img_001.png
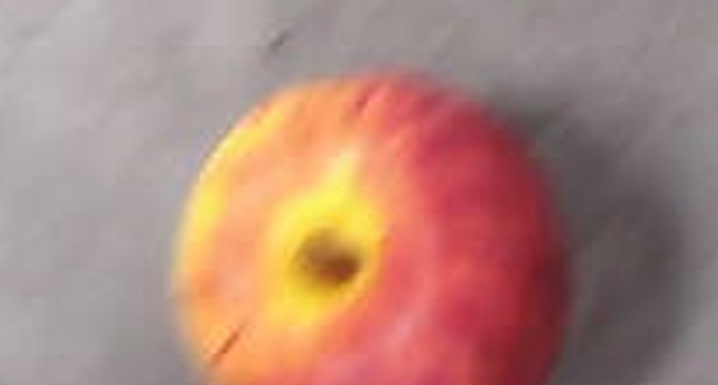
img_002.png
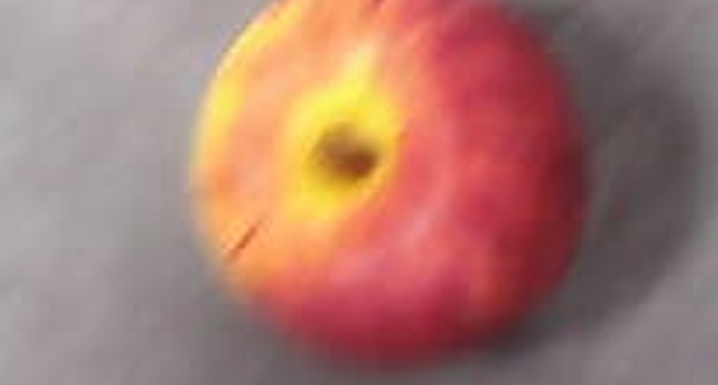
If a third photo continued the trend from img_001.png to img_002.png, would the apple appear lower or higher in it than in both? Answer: higher
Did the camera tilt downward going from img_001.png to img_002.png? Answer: yes
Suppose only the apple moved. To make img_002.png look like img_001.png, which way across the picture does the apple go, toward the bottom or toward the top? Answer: toward the bottom
